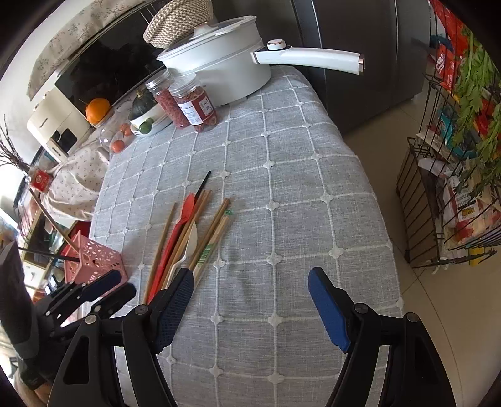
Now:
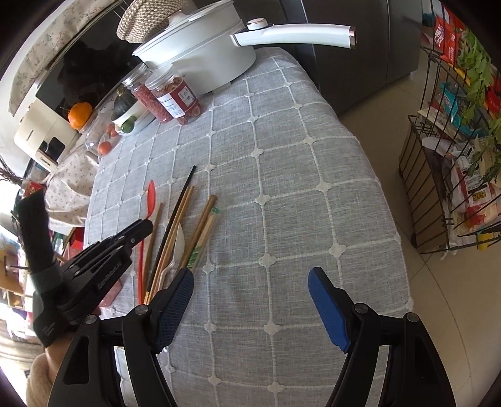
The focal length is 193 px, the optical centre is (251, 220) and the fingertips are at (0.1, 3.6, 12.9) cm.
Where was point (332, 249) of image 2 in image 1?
[332, 251]
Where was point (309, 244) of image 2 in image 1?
[312, 246]
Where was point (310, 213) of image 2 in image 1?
[313, 219]
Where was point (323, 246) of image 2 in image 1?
[324, 248]
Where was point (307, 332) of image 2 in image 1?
[308, 324]
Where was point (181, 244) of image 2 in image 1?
[194, 242]
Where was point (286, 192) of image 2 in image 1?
[293, 200]
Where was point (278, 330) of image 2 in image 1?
[281, 322]
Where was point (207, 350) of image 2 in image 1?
[211, 341]
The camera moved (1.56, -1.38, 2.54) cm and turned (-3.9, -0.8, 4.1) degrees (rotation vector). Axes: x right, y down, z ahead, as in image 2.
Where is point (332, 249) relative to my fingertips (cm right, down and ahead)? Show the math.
In image 1: (332, 251)
Lens distortion: small
With the camera's turn undone = (332, 251) rotated by (3.9, 0.8, -4.1) degrees = (336, 232)
Parallax in y = 232 − 249 = -17 px
Pixels from centre = 232 − 220 = 12 px
Depth = (focal length × move down − pixels from centre × move ahead) ÷ parallax = (193 × (-1.38) − 12 × 2.54) ÷ (-17) = (-266.34 − 30.48) ÷ (-17) = -296.82 ÷ (-17) = 17.5 cm
Right of the camera ≈ 7.8 cm
Down from the camera ≈ 2.8 cm
Offset = (right, down, depth) − fingertips = (7.8, 2.8, 17.5) − (0.1, 3.6, 12.9) = (7.7, -0.8, 4.6) cm
Is that point where the fingertips would close? no
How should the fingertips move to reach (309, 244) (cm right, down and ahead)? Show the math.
In image 1: (312, 246)
Lens distortion: small
With the camera's turn undone = (312, 246) rotated by (3.9, 0.8, -4.1) degrees = (316, 228)
Parallax in y = 228 − 244 = -16 px
Pixels from centre = 228 − 220 = 8 px
Depth = (focal length × move down − pixels from centre × move ahead) ÷ parallax = (193 × (-1.38) − 8 × 2.54) ÷ (-16) = (-266.34 − 20.32) ÷ (-16) = -286.66 ÷ (-16) = 17.9 cm
Right of the camera = (x − centre x) × depth ÷ focal length = (309 − 251) × 17.9 ÷ 193 = 5.4 cm
Down from the camera = (y − centre y) × depth ÷ focal length = (244 − 220) × 17.9 ÷ 193 = 2.2 cm
Offset = (right, down, depth) − fingertips = (5.4, 2.2, 17.9) − (0.1, 3.6, 12.9) = (5.3, -1.4, 5.0) cm
Is that point where the fingertips would close? no
